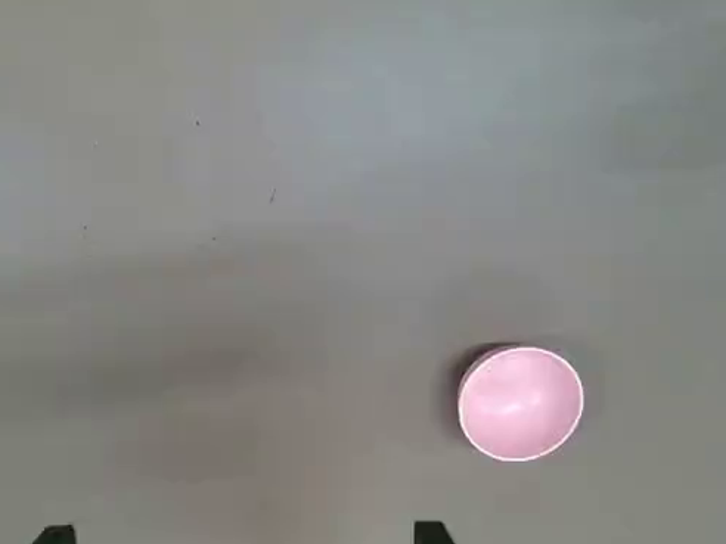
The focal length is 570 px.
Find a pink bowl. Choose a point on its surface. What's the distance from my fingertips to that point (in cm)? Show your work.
Where the fingertips would meet: pixel (250, 526), depth ≈ 15.6 cm
Pink bowl: pixel (521, 400), depth ≈ 60.0 cm
Ahead = object depth - fingertip depth = 60.0 - 15.6 = 44.4 cm
Right of the fingertips ≈ 26.1 cm
Down from the fingertips ≈ 2.3 cm
Distance = √(ahead² + right² + down²) = √(44.4² + 26.1² + 2.3²) = 51.6 cm
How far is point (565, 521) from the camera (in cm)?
64.8
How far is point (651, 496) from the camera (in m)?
0.635
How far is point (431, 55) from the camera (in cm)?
53.1
